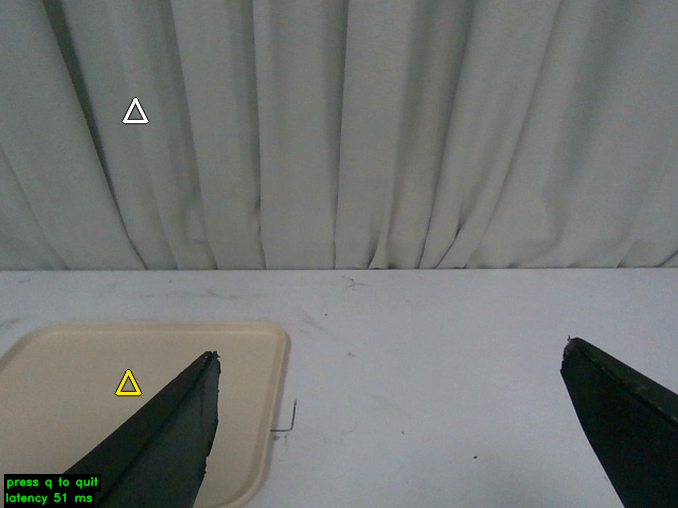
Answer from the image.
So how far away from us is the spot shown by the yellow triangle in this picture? 0.433 m.
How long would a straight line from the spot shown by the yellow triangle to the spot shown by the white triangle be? 0.288 m.
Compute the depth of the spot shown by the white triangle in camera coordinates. 0.449 m.
